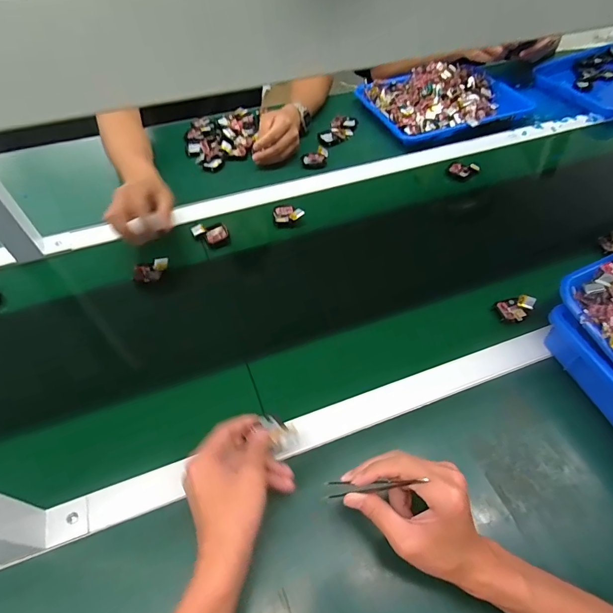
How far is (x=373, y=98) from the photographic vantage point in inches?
35.94

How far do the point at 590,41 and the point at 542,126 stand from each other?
54.7 centimetres

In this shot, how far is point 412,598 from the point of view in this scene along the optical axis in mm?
350

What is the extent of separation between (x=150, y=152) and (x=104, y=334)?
1.214ft

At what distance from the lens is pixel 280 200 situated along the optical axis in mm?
692

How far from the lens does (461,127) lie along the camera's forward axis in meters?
0.817

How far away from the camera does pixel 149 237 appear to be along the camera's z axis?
59.8cm

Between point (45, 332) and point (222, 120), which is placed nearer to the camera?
point (45, 332)

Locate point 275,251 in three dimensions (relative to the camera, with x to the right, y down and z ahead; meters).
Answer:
(-0.050, -0.088, 0.668)

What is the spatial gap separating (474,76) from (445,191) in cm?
32.0

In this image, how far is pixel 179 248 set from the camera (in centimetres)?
64.8

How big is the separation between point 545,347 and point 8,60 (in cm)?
77.8

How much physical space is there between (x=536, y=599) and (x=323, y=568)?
0.185 m

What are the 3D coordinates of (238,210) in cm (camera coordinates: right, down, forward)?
(-11.0, -15.7, 68.4)

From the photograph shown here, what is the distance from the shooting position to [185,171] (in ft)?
2.543

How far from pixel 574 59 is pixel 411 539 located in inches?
48.37

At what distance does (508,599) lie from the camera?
30.4cm

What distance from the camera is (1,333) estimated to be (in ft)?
1.840

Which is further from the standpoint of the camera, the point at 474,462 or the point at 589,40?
the point at 589,40

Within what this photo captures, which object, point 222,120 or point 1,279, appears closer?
point 1,279

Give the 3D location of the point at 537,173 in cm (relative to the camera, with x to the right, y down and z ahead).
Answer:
(129.3, -73.4, 223.7)

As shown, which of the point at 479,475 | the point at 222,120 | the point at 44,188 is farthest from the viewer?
the point at 222,120

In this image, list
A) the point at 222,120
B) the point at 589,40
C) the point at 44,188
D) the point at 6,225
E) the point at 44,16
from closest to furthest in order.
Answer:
the point at 44,16 < the point at 6,225 < the point at 44,188 < the point at 222,120 < the point at 589,40
